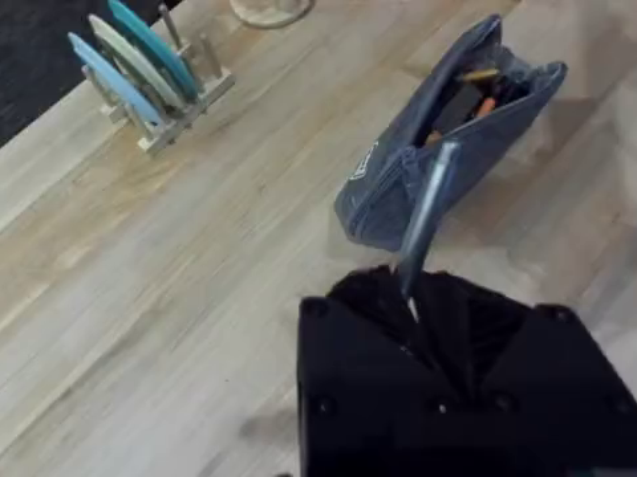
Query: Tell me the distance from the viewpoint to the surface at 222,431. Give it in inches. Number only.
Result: 15.5
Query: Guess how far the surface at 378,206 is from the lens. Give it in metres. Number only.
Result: 0.398
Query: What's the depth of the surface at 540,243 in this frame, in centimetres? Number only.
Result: 44.4
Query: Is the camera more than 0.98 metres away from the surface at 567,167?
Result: no
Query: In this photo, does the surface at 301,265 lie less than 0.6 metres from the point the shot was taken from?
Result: yes
